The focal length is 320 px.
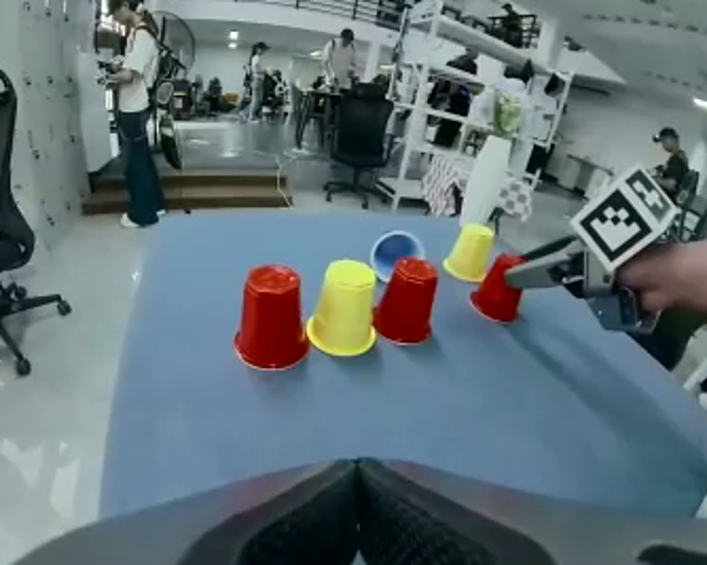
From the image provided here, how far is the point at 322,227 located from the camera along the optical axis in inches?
23.31

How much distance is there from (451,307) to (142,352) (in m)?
0.38

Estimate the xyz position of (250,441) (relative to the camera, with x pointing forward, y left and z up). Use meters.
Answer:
(0.222, 0.079, -0.121)

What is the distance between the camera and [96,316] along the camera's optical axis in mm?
1295

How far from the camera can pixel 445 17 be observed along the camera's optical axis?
2389 mm

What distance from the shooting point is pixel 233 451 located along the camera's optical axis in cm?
21.1

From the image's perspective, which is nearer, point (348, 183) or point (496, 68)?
point (348, 183)

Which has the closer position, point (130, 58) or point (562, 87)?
point (130, 58)

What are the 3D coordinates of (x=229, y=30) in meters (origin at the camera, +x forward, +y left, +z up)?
(5.539, 2.545, 5.285)

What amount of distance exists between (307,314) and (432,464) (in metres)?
0.21

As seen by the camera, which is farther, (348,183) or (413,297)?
(348,183)

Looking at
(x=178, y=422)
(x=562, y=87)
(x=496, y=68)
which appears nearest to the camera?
(x=178, y=422)

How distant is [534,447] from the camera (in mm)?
249

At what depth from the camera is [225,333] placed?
0.32 m

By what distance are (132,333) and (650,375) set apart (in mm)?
681

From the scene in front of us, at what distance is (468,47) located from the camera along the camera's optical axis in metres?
2.89

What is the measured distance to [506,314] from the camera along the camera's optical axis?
1.369ft

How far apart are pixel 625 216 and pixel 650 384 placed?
287mm

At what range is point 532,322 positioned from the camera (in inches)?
16.87

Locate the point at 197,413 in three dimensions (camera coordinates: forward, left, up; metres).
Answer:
(0.232, 0.127, -0.105)

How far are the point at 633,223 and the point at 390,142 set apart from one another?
11.145 feet

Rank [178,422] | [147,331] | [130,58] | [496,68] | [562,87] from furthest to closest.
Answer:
[496,68]
[562,87]
[130,58]
[147,331]
[178,422]

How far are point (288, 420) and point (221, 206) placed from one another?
8.752 feet
